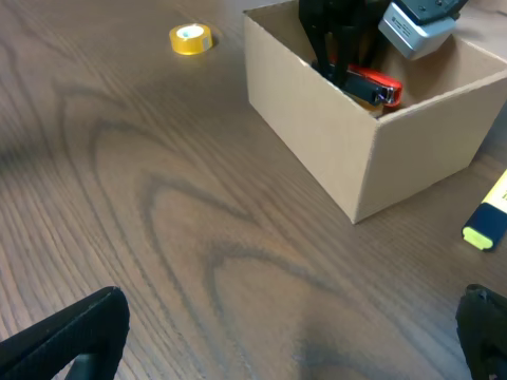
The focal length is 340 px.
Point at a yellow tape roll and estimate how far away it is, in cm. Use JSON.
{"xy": [189, 36], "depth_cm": 45.0}
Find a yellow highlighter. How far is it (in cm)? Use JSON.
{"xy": [487, 225], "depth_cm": 25.4}
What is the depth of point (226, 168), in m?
0.313
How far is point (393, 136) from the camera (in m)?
0.217
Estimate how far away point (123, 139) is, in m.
0.339
